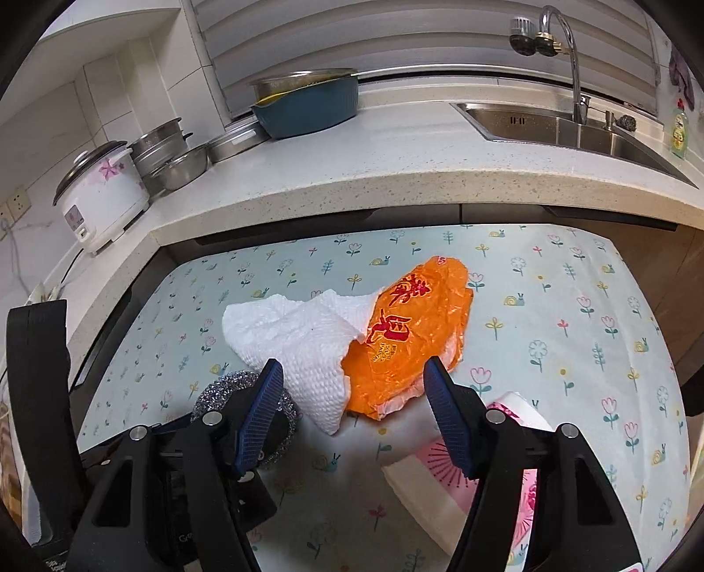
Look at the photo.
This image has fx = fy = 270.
The range from the camera to the point at (249, 433) is 3.0 inches.
The real-world distance between the point at (548, 366) and the point at (153, 379) is approximately 14.9 inches.
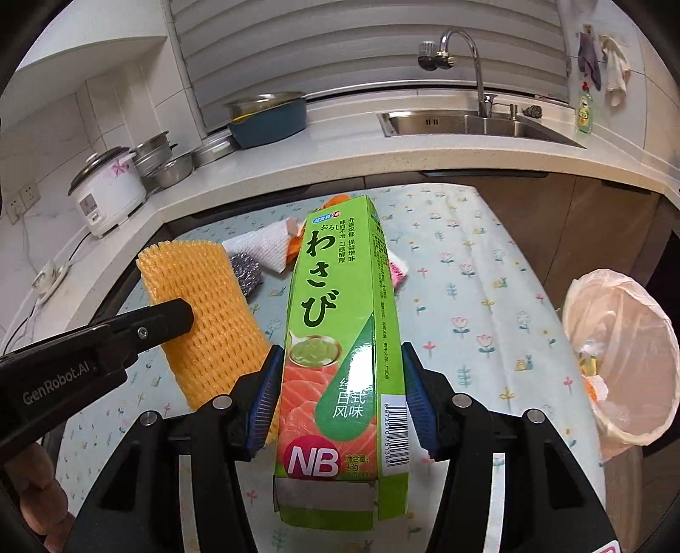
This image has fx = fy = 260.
The range from the camera to the point at (447, 247) is 11.9 inches.
The real-world distance between the point at (307, 176) and the point at (127, 310) is approximately 16.9 inches.
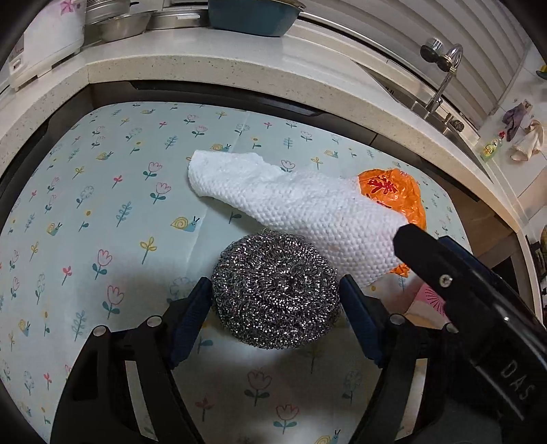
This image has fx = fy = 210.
The range from the camera to the point at (351, 151) is 10.5 inches.
The real-world distance between the point at (351, 151) and the point at (358, 224) is approximately 7.3 inches.
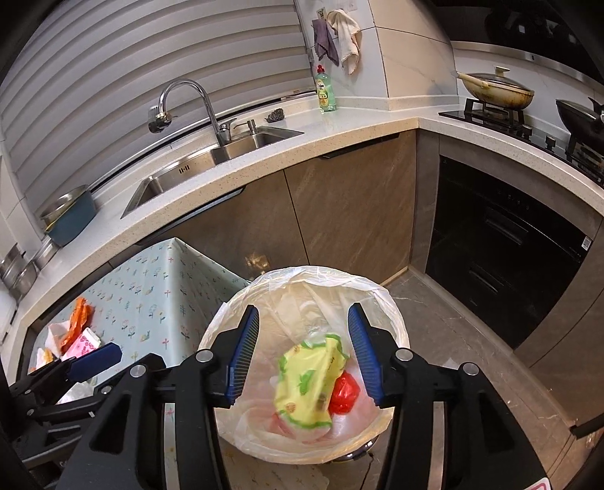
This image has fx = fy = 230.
The range from the camera to the point at (295, 162) is 20.9 inches.
The real-world distance between the point at (248, 110) and the point at (226, 268) is approximately 30.3 inches.
